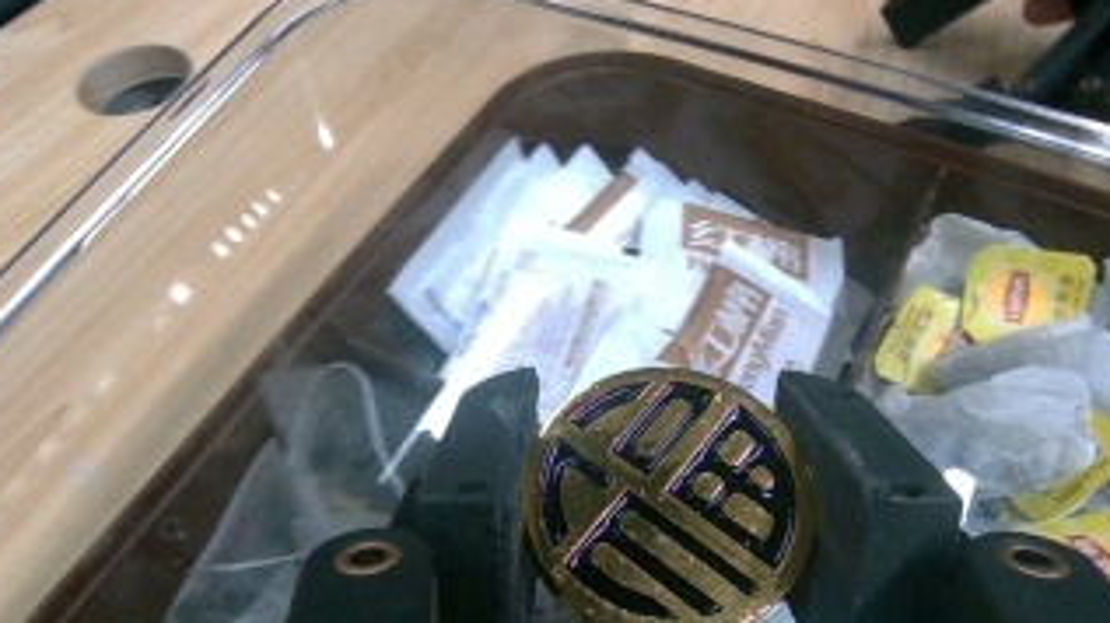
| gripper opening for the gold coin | 3.6 centimeters |
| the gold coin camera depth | 9.2 centimeters |
